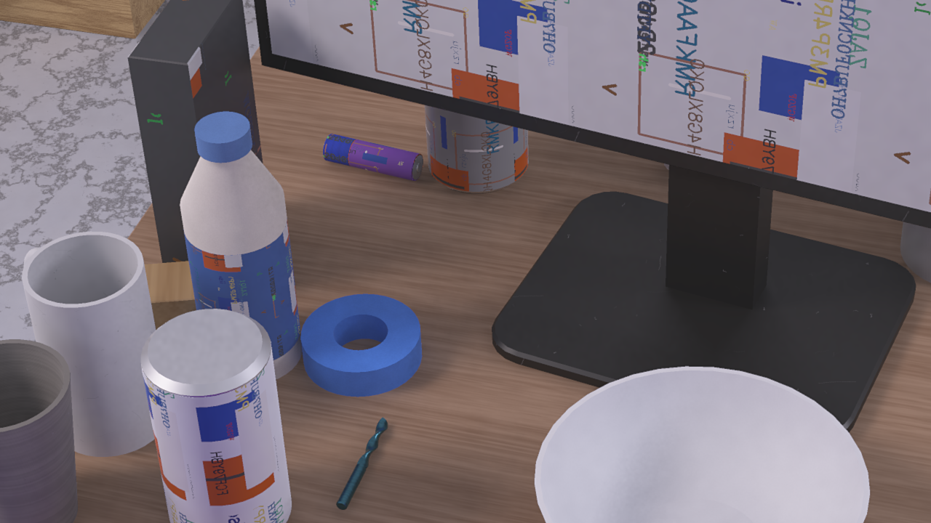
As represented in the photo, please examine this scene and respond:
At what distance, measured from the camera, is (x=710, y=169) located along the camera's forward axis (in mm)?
1151

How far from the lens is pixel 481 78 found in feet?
3.890

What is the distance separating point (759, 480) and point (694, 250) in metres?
0.164

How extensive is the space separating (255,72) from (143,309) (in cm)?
37.4

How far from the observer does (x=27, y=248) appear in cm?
267.4

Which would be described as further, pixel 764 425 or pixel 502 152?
pixel 502 152

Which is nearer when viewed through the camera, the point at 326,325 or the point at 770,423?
the point at 770,423

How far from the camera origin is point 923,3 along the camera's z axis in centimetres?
102.8

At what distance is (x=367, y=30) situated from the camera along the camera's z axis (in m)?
1.202

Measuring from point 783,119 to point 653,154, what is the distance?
8.7 cm

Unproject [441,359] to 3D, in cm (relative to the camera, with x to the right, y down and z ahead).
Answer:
(-1.4, 5.7, 120.4)

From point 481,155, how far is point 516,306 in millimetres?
125

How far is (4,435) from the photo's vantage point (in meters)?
1.033

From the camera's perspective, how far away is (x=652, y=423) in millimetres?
1112

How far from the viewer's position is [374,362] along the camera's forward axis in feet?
3.854

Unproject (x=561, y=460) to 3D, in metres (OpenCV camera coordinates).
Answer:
(0.050, 0.105, 1.077)

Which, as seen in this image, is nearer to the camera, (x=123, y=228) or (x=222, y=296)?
(x=222, y=296)
